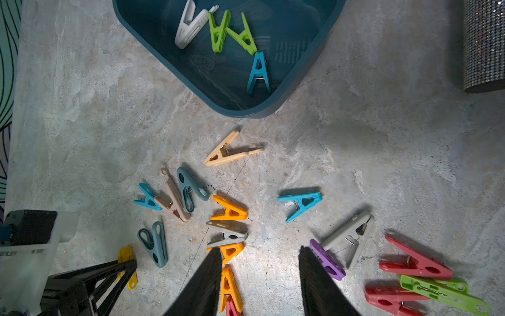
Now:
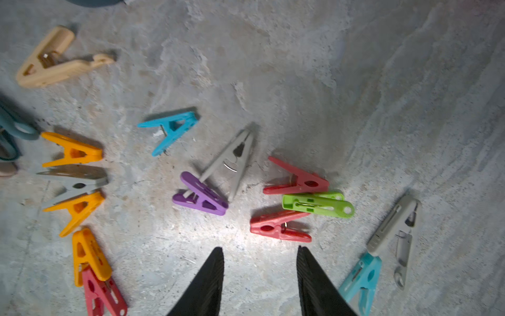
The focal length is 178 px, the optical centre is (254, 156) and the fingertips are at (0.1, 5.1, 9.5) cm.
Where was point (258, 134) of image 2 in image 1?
[374, 214]
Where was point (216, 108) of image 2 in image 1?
[337, 189]
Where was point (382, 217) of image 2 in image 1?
out of view
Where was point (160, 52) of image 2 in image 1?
[296, 145]
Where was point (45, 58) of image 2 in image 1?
[222, 148]
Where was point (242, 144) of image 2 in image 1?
[364, 225]
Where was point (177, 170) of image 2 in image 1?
[301, 234]
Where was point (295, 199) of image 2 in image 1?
[415, 282]
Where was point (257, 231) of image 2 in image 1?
[374, 302]
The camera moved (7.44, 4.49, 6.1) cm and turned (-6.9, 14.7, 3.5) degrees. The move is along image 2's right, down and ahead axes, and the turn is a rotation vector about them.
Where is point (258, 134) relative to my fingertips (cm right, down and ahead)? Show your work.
Match in image 1: (374, 214)
Lens distortion: small
Without the rotation = (374, 214) rotated by (6.9, -14.7, -3.5) degrees = (316, 181)
Shift in x = 316 − 258 = 58 px
Pixels from centre = 316 − 254 = 62 px
Depth = (focal length × move right − pixels from centre × move ahead) ÷ shift = (178 × 7.44 − 62 × 6.1) ÷ 58 = (1324.32 − 378.2) ÷ 58 = 946.12 ÷ 58 = 16.3 cm
Right of the camera = (x − centre x) × depth ÷ focal length = (258 − 254) × 16.3 ÷ 178 = 0.4 cm
Down from the camera = (y − centre y) × depth ÷ focal length = (134 − 156) × 16.3 ÷ 178 = -2.0 cm
From the fingertips = (right, down, depth) − fingertips = (0.4, -2.0, 16.3) − (0.1, 5.1, 9.5) = (0.3, -7.1, 6.8) cm
Is that point where the fingertips would close? no
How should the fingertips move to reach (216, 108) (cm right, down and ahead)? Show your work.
Match in image 1: (337, 189)
Lens distortion: small
Without the rotation = (337, 189) rotated by (6.9, -14.7, -3.5) degrees = (287, 162)
Shift in x = 287 − 216 = 71 px
Pixels from centre = 287 − 254 = 33 px
Depth = (focal length × move right − pixels from centre × move ahead) ÷ shift = (178 × 7.44 − 33 × 6.1) ÷ 71 = (1324.32 − 201.3) ÷ 71 = 1123.02 ÷ 71 = 15.8 cm
Right of the camera ≈ -3.4 cm
Down from the camera ≈ -3.9 cm
From the fingertips = (right, down, depth) − fingertips = (-3.4, -3.9, 15.8) − (0.1, 5.1, 9.5) = (-3.5, -9.0, 6.3) cm
Is that point where the fingertips would close? no
